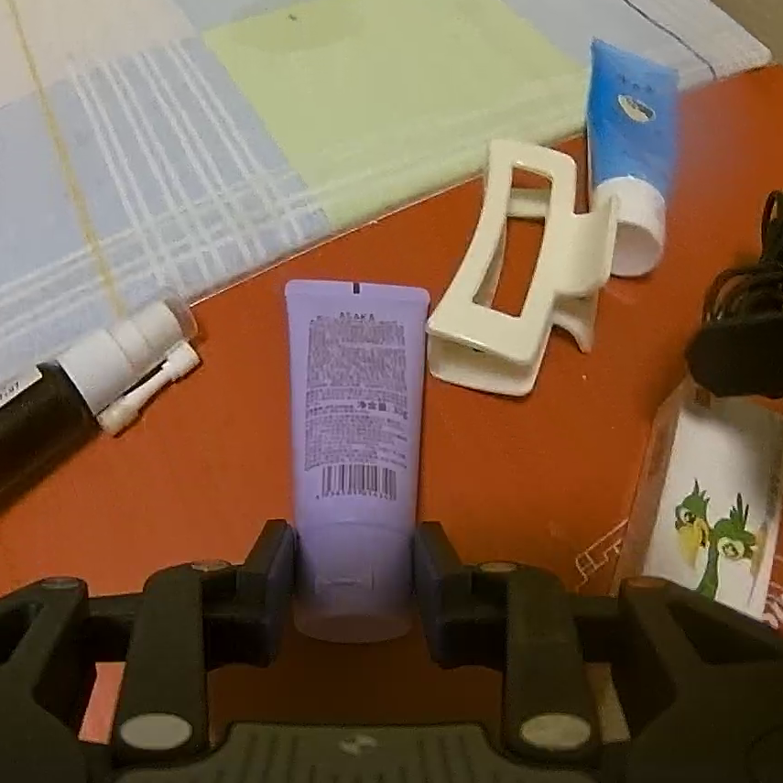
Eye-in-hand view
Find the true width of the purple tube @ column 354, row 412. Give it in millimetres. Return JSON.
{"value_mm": 30}
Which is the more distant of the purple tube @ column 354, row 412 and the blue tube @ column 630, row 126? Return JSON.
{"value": "blue tube"}
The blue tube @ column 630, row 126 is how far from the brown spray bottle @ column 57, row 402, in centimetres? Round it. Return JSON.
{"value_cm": 23}
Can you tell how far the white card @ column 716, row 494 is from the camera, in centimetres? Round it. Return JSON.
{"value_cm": 16}
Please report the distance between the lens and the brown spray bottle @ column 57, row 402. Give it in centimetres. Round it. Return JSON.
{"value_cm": 18}
